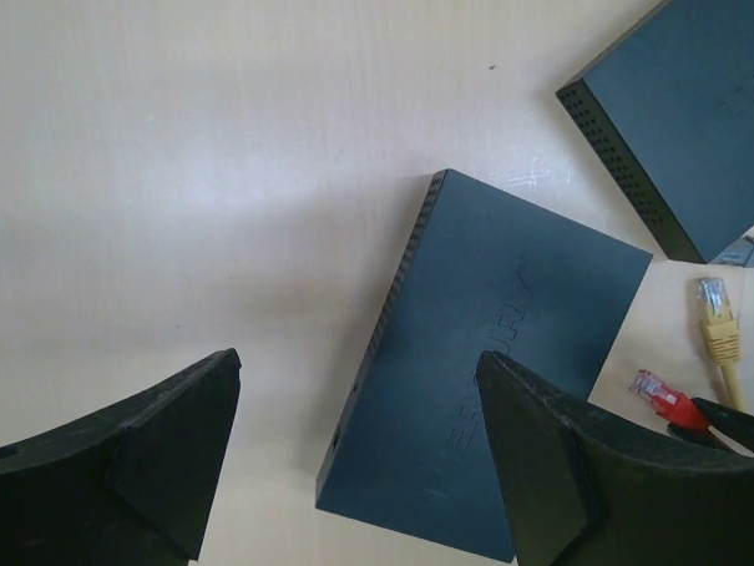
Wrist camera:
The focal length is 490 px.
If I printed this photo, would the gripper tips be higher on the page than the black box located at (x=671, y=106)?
no
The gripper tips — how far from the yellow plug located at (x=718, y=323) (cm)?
around 20.1 cm
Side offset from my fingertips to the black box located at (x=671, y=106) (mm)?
right: 126 mm
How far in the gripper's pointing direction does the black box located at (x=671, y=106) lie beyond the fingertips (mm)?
around 106 mm
